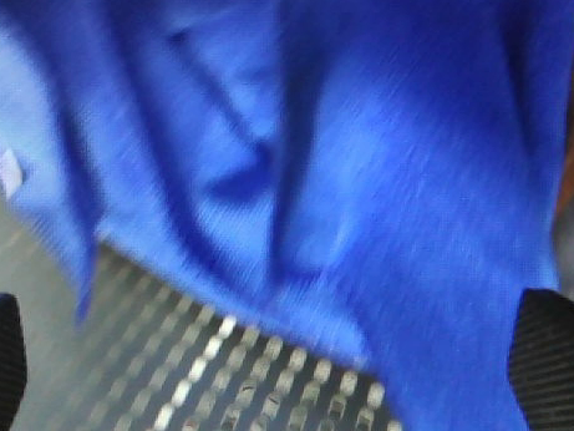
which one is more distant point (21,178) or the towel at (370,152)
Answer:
Point (21,178)
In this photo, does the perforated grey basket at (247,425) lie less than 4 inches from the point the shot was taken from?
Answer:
Nope
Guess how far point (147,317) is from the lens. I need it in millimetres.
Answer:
Approximately 258 millimetres
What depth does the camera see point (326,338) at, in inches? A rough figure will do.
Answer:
Approximately 8 inches
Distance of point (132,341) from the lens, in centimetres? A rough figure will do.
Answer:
Approximately 25 centimetres
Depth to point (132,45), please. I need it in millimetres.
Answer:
Approximately 157 millimetres
